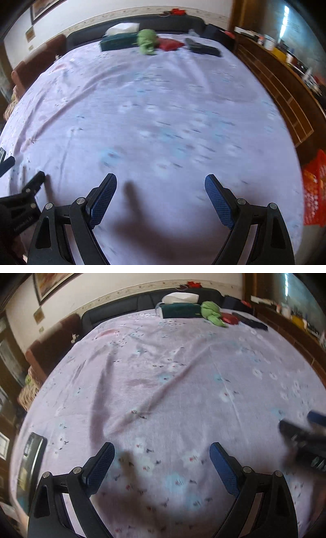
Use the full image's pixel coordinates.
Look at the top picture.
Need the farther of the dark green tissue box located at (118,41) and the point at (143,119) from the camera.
The dark green tissue box located at (118,41).
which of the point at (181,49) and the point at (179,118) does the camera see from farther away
The point at (181,49).
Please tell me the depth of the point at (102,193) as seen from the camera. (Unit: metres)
About 0.081 m.
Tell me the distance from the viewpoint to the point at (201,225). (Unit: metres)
About 0.119 m.
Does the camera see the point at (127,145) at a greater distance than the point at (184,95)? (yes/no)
No.
